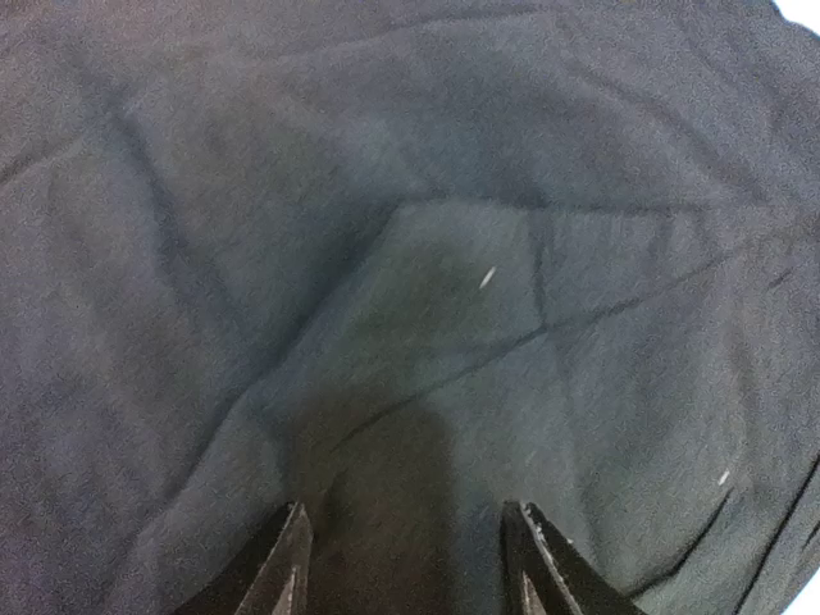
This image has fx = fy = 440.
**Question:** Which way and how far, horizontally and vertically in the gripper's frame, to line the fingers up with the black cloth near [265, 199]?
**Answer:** 4.0 centimetres to the left, then 6.4 centimetres up.

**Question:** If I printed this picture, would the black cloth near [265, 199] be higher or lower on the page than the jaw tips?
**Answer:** Higher.

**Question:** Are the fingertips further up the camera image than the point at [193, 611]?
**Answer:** Yes.

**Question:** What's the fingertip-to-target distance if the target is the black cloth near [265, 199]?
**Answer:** 9.4 centimetres.

